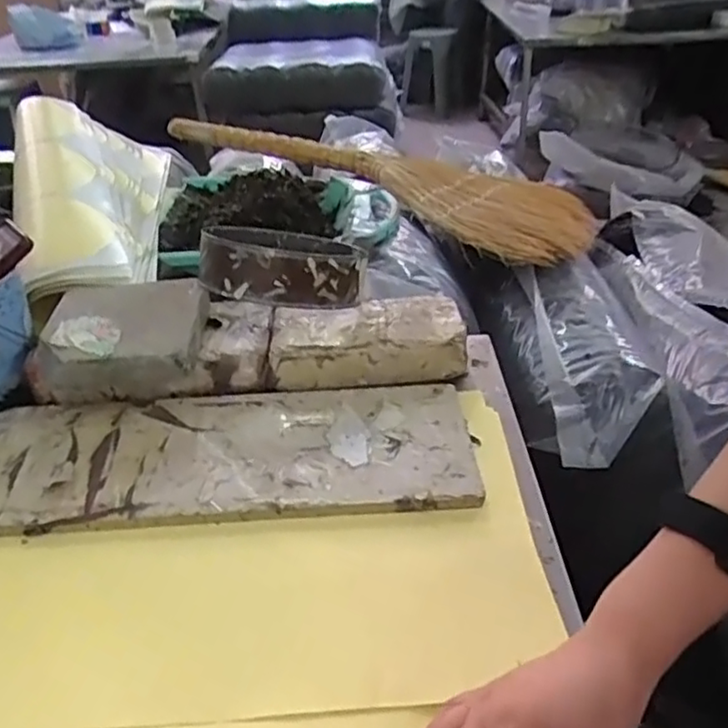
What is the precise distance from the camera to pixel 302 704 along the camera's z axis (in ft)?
1.330

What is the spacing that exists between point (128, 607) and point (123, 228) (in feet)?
1.625

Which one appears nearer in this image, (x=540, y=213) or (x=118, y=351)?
(x=118, y=351)

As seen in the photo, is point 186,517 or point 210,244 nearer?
point 186,517

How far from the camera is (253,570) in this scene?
1.583ft

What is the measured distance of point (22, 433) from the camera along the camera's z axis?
0.621 meters

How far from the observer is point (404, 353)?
0.666 m

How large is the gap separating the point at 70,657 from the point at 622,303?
71.5 centimetres

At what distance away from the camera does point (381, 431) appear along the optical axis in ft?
1.986

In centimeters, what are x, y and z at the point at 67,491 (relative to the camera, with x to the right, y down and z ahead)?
(-25.0, 10.8, 55.3)

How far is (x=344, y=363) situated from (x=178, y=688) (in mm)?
340

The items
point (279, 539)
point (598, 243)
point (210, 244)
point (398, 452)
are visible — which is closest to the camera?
point (279, 539)

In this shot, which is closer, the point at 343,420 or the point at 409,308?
the point at 343,420

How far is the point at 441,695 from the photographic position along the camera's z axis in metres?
0.406

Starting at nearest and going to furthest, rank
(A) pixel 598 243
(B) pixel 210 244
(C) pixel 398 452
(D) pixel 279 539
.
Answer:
(D) pixel 279 539, (C) pixel 398 452, (B) pixel 210 244, (A) pixel 598 243

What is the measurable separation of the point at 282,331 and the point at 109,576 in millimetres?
297

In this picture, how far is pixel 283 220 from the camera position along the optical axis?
846 millimetres

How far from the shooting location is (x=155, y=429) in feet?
2.028

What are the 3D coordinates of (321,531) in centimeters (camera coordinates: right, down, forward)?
(-3.4, 13.2, 51.8)

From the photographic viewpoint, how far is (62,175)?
0.901 m

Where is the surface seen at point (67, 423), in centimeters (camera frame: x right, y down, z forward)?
(-28.4, 5.7, 62.9)

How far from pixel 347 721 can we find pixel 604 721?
0.489 ft

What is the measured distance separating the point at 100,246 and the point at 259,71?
1970mm
